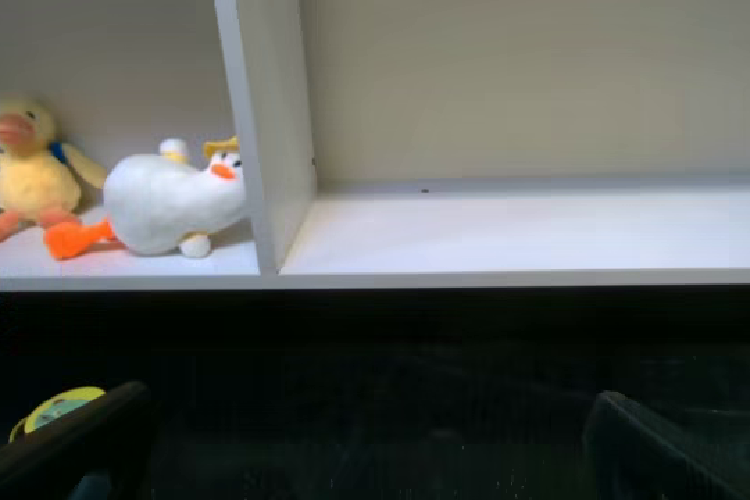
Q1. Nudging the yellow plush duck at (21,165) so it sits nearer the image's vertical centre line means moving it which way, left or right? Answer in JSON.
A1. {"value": "right"}

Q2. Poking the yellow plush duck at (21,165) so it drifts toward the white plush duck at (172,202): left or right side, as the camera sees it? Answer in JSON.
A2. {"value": "left"}

